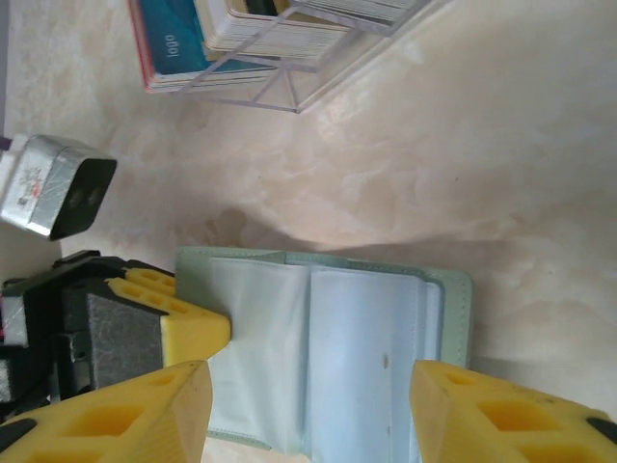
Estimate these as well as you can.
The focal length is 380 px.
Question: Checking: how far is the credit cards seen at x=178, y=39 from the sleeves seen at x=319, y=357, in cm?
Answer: about 16.1 cm

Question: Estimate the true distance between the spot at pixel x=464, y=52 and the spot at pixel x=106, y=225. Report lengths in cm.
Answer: about 31.9 cm

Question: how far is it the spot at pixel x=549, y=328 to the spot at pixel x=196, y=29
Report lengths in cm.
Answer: about 18.8 cm

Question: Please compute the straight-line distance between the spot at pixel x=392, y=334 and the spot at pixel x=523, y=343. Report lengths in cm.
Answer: about 5.1 cm

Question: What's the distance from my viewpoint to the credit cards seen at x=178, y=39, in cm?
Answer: about 16.5 cm

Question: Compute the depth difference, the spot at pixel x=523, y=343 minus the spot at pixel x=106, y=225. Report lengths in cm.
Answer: about -20.5 cm

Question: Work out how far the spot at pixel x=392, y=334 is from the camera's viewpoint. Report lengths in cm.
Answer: about 16.6 cm

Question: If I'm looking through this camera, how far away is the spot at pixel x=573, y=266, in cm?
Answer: about 12.9 cm

